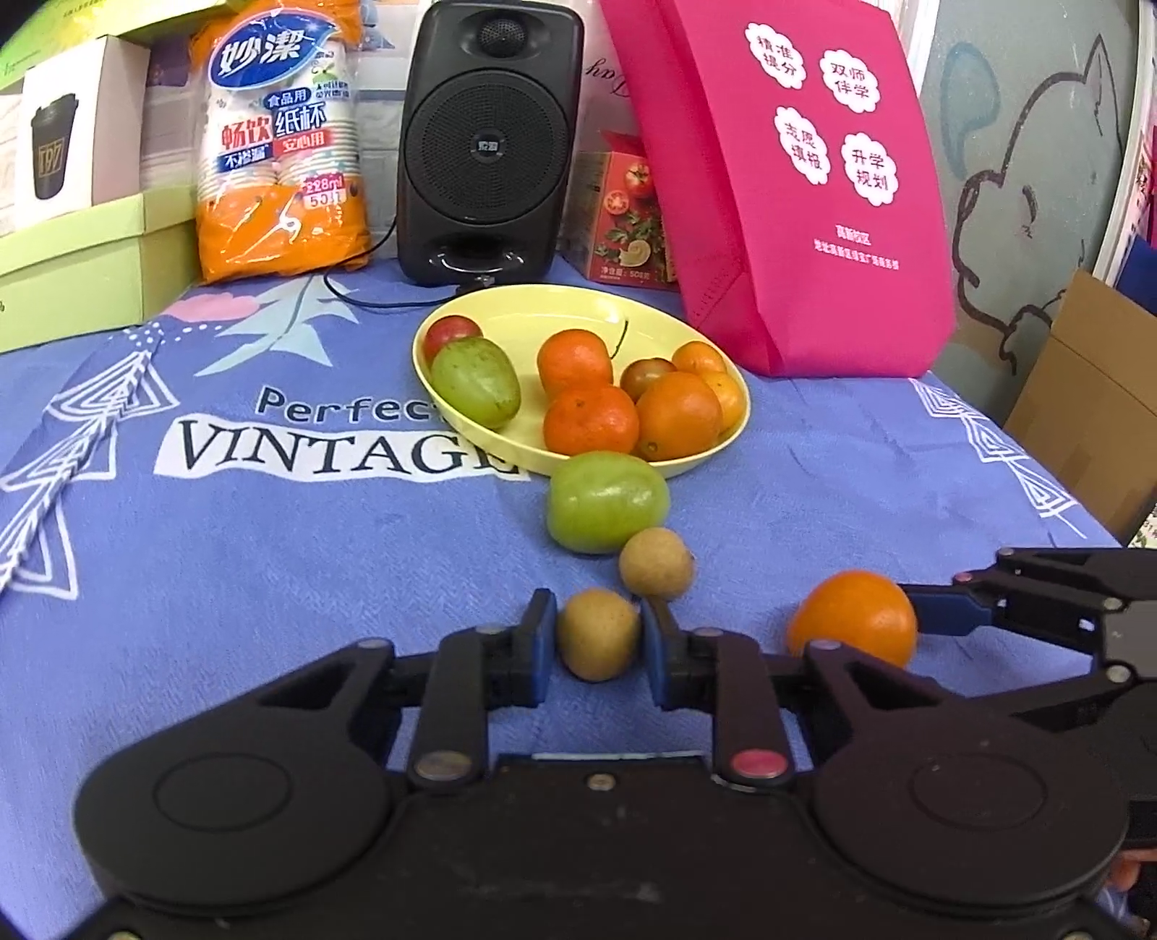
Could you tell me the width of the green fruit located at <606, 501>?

~4.4cm

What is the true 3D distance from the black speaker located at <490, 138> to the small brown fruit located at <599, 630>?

~33.8cm

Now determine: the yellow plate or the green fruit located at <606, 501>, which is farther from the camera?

the yellow plate

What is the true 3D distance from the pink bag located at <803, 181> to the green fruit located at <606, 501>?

~32.3cm

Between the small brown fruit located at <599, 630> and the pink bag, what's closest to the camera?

the small brown fruit

